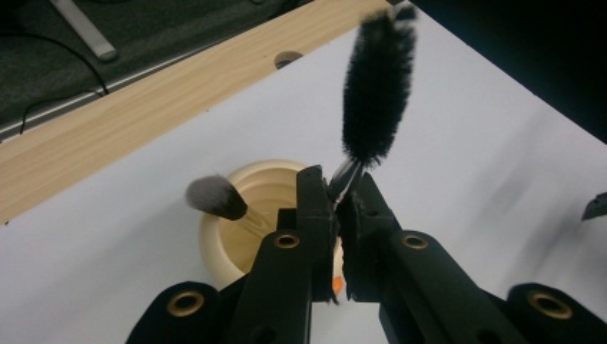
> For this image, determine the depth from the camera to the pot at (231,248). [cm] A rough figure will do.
about 19 cm
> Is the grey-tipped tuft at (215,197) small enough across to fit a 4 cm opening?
yes
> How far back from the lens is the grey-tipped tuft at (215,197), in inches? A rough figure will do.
about 7 in
